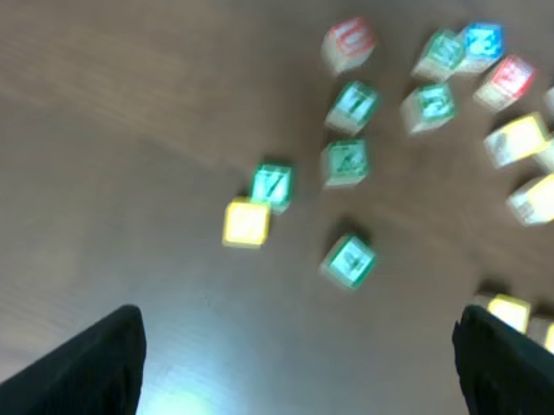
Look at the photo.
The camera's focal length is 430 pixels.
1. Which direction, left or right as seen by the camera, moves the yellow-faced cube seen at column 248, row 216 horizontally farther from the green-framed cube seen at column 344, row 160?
Left
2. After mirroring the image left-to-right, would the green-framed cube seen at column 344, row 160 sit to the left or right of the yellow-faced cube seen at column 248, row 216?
Left
